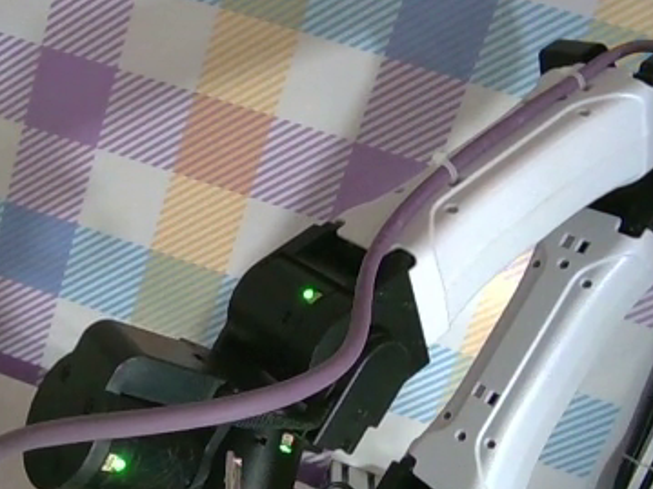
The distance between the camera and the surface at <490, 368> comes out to 461 millimetres.
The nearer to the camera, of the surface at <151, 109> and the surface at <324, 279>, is the surface at <324, 279>.
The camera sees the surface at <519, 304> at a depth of 467 millimetres.
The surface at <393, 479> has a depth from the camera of 468 millimetres.
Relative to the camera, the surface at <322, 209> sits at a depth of 766 millimetres.
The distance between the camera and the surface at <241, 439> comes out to 297 millimetres.
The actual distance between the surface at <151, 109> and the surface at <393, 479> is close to 473 millimetres.
